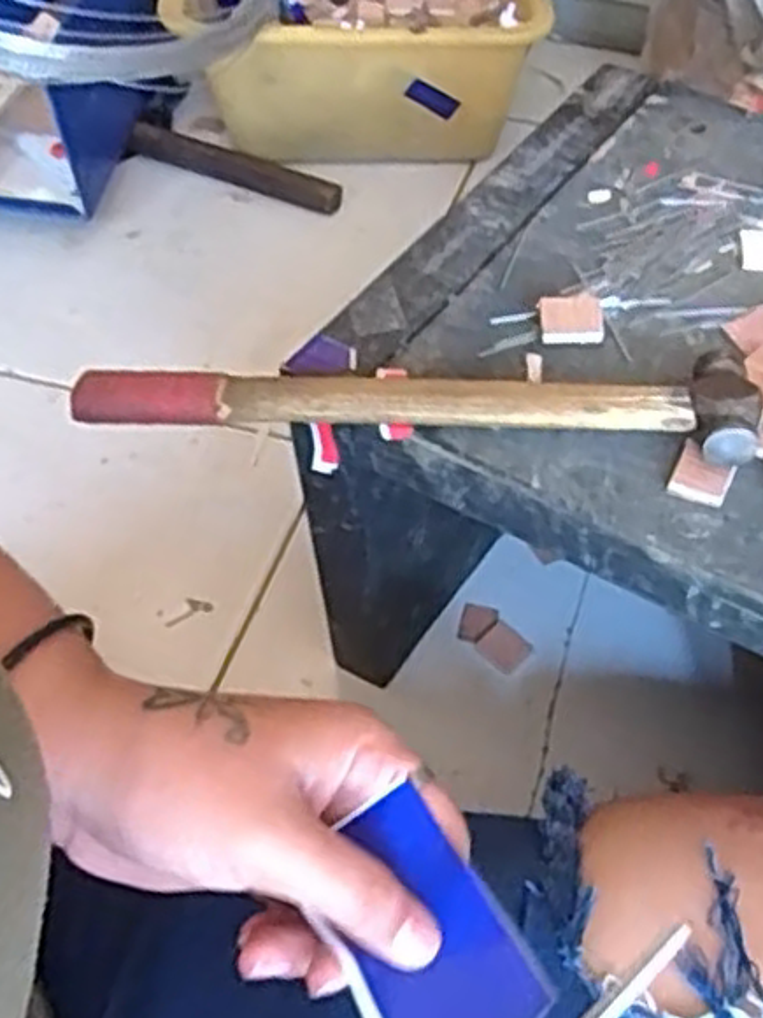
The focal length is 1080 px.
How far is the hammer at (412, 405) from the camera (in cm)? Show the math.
Edges: (79, 374), (762, 418)
Real span across the view ~ 24.6 cm
Span in the image = sqrt((762 - 79)**2 + (418 - 374)**2) = 684 px
Depth = focal length * real span / span in the image = 1080 * 24.6 / 684 = 38.8 cm
